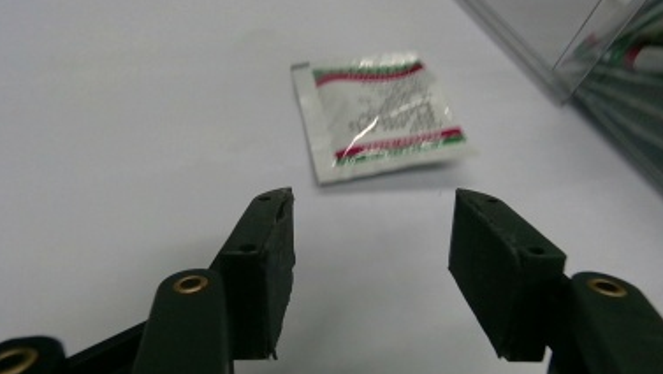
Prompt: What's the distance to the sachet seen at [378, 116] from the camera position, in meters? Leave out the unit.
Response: 0.186

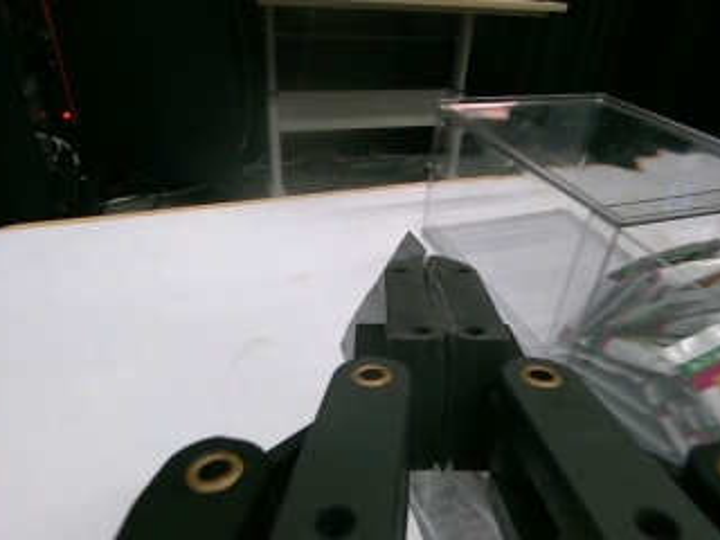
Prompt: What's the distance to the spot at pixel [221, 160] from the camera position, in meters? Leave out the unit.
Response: 1.614

